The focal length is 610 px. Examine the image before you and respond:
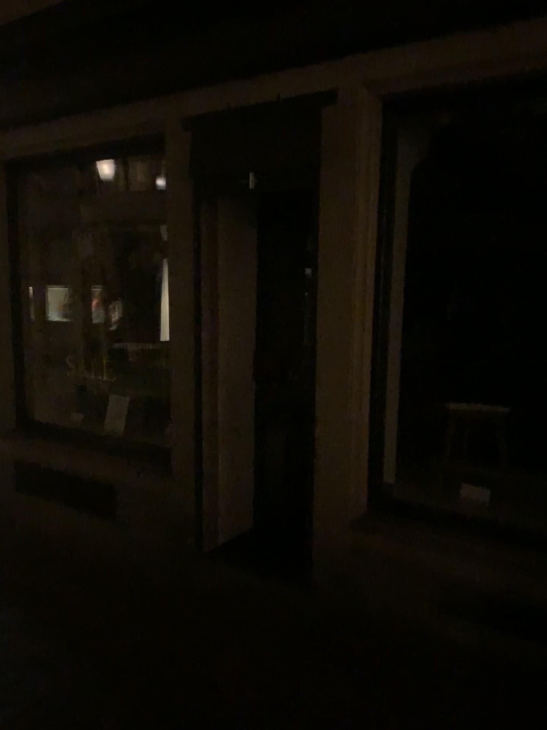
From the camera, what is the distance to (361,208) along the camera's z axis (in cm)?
284

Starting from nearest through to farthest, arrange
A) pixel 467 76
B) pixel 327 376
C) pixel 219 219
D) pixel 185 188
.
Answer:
pixel 467 76
pixel 327 376
pixel 185 188
pixel 219 219

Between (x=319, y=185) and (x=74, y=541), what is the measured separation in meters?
2.77

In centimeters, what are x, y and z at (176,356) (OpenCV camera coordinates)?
(-54, 0, 344)

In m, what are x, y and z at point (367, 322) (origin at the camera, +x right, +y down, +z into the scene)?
(0.46, -0.17, 2.93)

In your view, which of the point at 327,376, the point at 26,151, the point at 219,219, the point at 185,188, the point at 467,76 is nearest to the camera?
the point at 467,76

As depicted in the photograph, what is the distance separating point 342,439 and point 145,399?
6.78 feet

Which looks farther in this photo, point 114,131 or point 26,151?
point 26,151

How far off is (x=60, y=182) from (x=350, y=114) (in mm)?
2518

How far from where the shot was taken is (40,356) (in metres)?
4.78

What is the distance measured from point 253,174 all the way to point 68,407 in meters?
2.59

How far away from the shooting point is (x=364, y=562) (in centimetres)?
297

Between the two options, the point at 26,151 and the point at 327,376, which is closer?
the point at 327,376

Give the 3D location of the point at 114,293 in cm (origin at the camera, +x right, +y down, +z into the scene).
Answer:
(-122, -49, 468)

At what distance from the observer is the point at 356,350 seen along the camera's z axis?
293 centimetres

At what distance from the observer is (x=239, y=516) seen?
13.1 ft

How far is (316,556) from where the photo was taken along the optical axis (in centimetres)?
314

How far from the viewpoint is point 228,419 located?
3799 millimetres

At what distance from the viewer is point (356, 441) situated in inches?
119

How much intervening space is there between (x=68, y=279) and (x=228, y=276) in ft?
5.28

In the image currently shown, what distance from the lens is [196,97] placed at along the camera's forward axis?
127 inches

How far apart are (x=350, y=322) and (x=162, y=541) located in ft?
6.22
